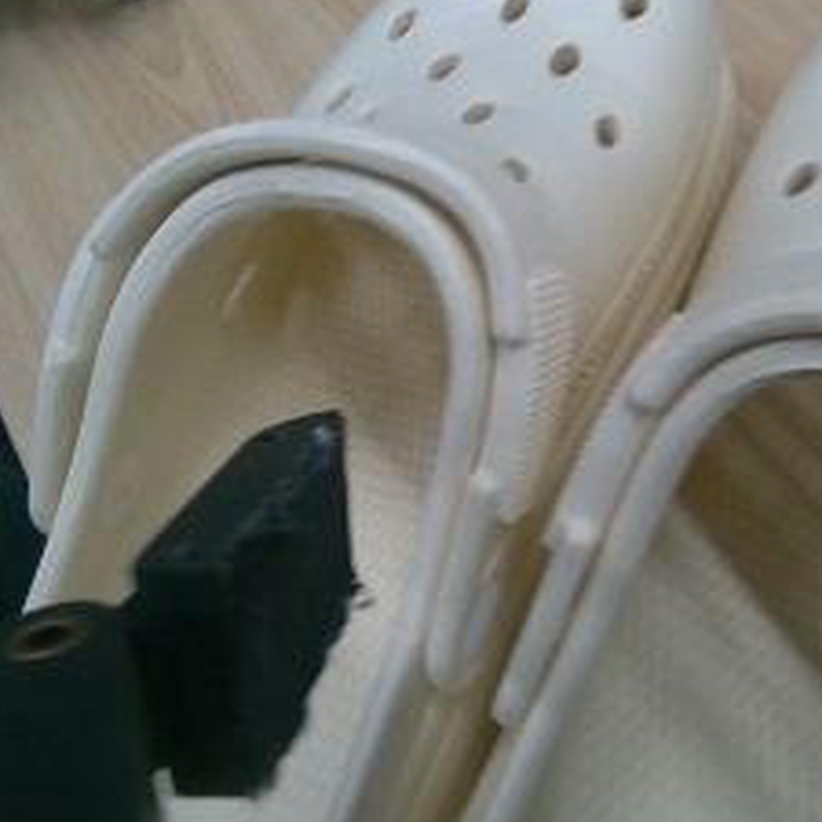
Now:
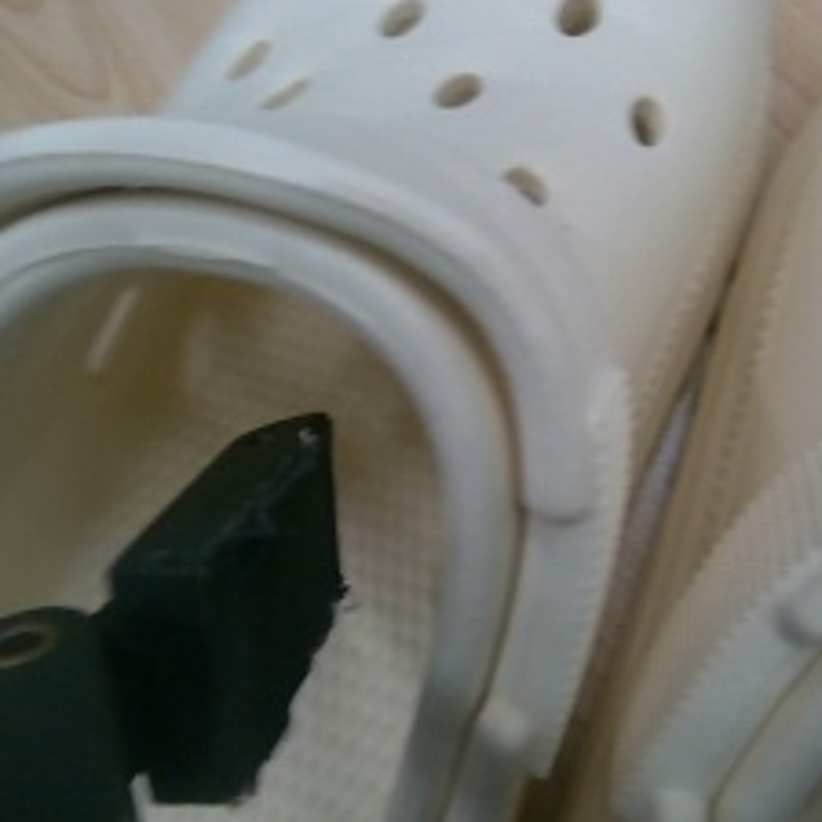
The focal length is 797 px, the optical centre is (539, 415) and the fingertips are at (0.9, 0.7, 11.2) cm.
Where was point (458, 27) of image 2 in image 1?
[481, 72]
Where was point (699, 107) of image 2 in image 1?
[649, 122]
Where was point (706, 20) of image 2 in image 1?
[662, 63]
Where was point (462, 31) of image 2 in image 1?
[484, 74]
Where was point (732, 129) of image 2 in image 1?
[683, 142]
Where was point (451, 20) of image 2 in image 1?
[476, 67]
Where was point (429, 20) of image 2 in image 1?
[461, 68]
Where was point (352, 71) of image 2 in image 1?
[408, 102]
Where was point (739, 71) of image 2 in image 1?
[682, 98]
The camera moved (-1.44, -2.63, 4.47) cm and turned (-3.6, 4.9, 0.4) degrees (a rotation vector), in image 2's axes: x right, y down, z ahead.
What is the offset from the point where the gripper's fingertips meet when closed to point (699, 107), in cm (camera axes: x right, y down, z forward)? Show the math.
Match in image 1: (649, 122)
Lens distortion: small
Corrected for the turn = (649, 122) rotated by (3.6, -4.9, -0.4) degrees = (580, 66)
Shift in x = 580 − 699 = -119 px
Pixels from centre = 580 − 539 = 41 px
Depth = (focal length × move right − pixels from centre × move ahead) ÷ shift = (797 × (-1.44) − 41 × 4.47) ÷ (-119) = (-1147.68 − 183.27) ÷ (-119) = -1330.95 ÷ (-119) = 11.2 cm
Right of the camera = (x − centre x) × depth ÷ focal length = (699 − 539) × 11.2 ÷ 797 = 2.2 cm
Down from the camera = (y − centre y) × depth ÷ focal length = (107 − 415) × 11.2 ÷ 797 = -4.3 cm
Offset = (right, down, depth) − fingertips = (2.2, -4.3, 11.2) − (0.9, 0.7, 11.2) = (1.3, -5.0, 0.0) cm
Between the fingers? no
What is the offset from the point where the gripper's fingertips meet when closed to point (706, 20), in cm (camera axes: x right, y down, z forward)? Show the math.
Match in image 1: (662, 63)
Lens distortion: small
Corrected for the turn = (662, 63) rotated by (3.6, -4.9, -0.4) degrees = (593, 4)
Shift in x = 593 − 706 = -113 px
Pixels from centre = 593 − 539 = 54 px
Depth = (focal length × move right − pixels from centre × move ahead) ÷ shift = (797 × (-1.44) − 54 × 4.47) ÷ (-113) = (-1147.68 − 241.38) ÷ (-113) = -1389.06 ÷ (-113) = 12.3 cm
Right of the camera = (x − centre x) × depth ÷ focal length = (706 − 539) × 12.3 ÷ 797 = 2.6 cm
Down from the camera = (y − centre y) × depth ÷ focal length = (20 − 415) × 12.3 ÷ 797 = -6.1 cm
Offset = (right, down, depth) − fingertips = (2.6, -6.1, 12.3) − (0.9, 0.7, 11.2) = (1.7, -6.8, 1.1) cm
Between the fingers? no
